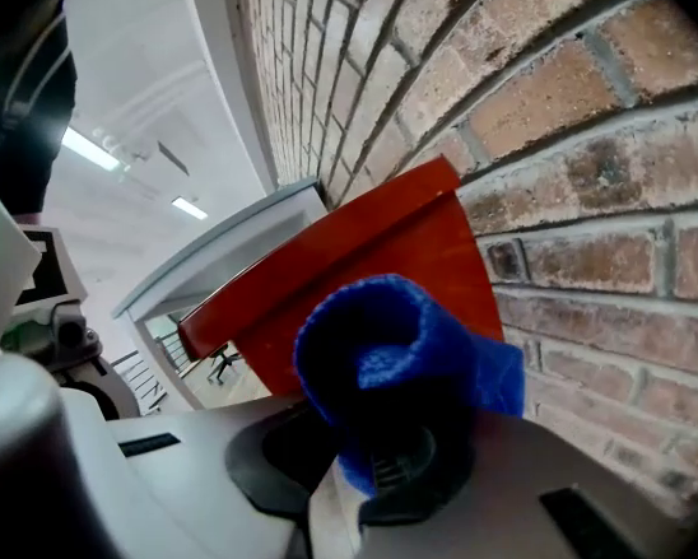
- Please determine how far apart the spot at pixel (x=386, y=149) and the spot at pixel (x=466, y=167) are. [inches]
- 5 in
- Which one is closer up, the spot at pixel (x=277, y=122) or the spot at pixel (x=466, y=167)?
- the spot at pixel (x=466, y=167)
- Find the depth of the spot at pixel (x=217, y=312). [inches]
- 3 in
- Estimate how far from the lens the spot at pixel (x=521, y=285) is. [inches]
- 6 in
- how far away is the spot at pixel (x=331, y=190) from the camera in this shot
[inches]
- 19 in
